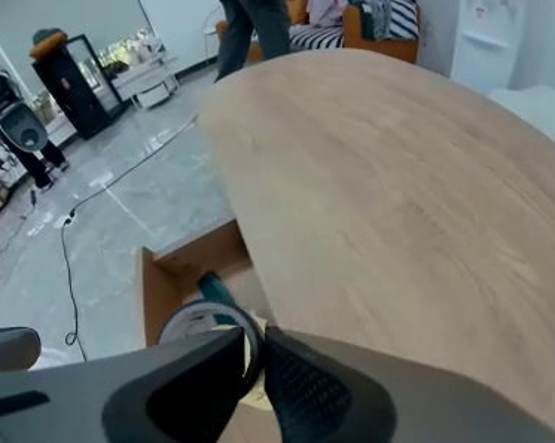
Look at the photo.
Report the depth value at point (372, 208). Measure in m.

0.209

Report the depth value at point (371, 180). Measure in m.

0.231

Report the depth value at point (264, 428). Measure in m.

0.193

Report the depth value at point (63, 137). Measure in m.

1.894

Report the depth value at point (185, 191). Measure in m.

0.976

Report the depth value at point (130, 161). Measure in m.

1.293

